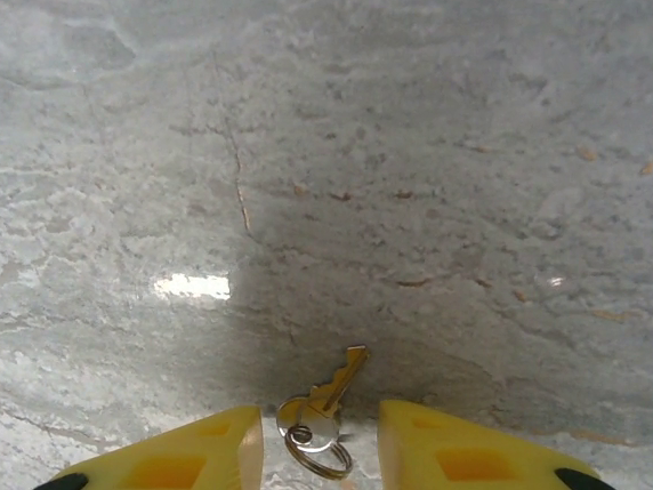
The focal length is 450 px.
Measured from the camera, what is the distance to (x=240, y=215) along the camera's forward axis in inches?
3.24

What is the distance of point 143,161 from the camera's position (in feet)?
0.27

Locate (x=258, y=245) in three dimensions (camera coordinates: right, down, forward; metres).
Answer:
(-0.013, 0.000, 0.084)

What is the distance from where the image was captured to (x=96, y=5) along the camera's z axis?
7.3cm

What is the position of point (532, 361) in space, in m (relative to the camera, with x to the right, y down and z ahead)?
(0.038, 0.022, 0.083)

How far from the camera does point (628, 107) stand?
2.65 inches

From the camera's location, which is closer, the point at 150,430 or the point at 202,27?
the point at 202,27

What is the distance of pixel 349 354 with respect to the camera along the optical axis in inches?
3.52

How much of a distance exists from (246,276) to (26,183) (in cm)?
4.8

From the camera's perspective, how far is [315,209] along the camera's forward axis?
0.261ft

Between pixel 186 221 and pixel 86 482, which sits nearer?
pixel 86 482

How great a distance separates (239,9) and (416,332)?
64 mm

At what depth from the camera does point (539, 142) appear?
0.07 m

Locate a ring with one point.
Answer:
(316, 447)

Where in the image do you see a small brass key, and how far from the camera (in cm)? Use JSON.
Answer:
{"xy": [335, 390], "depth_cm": 9.2}

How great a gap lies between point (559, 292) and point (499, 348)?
1.5cm

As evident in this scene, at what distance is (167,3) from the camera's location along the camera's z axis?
7.2 cm

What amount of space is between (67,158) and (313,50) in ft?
0.17

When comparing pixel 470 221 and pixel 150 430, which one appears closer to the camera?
pixel 470 221
